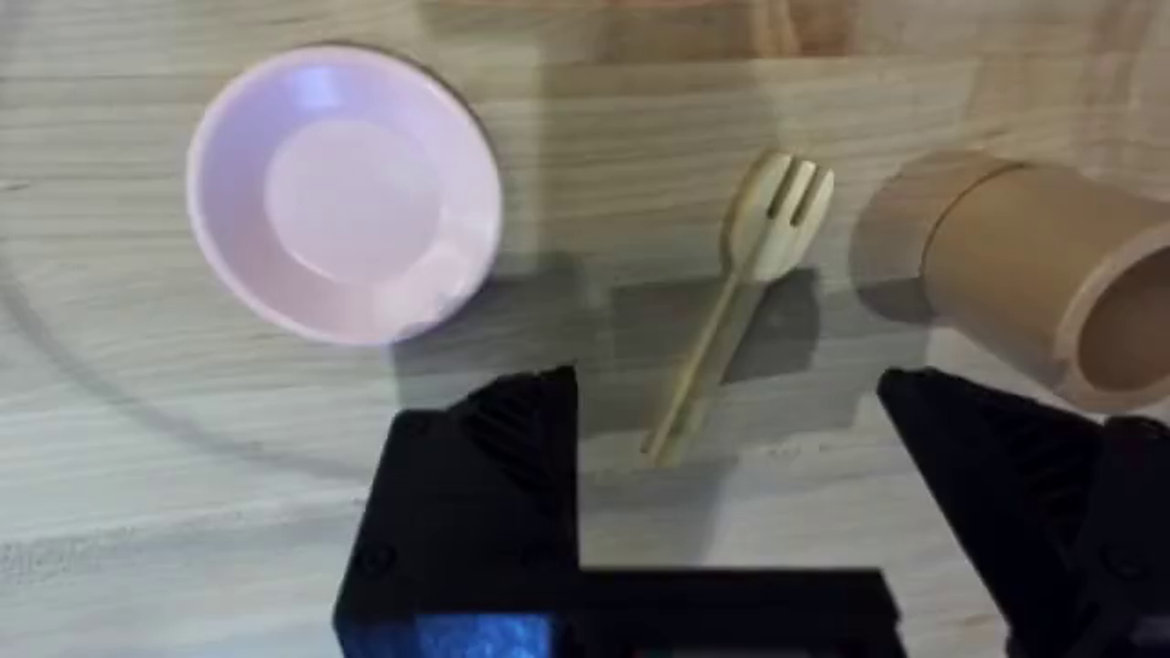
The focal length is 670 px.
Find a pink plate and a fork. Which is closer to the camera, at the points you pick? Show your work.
Pink plate: pixel (346, 192), depth ≈ 18.1 cm
Fork: pixel (741, 293), depth ≈ 21.8 cm
Depths: 18.1 < 21.8
Answer: pink plate
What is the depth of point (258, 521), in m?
0.226
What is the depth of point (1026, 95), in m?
0.207
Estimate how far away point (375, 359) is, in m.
0.208
